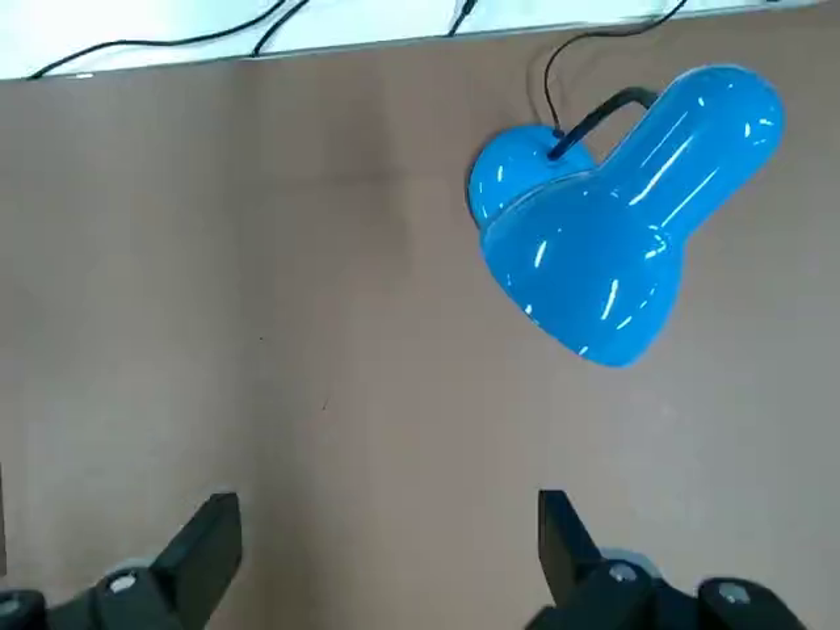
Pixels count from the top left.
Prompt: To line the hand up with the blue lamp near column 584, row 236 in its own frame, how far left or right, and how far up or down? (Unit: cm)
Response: You'd move 8.1 centimeters right and 8.2 centimeters up.

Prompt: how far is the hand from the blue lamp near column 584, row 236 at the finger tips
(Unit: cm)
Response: About 14.0 centimeters straight-line.

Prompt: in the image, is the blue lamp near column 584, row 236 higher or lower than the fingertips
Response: In the image, the blue lamp near column 584, row 236 appears higher than the fingertips.

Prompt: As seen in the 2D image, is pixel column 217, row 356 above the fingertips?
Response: Yes.

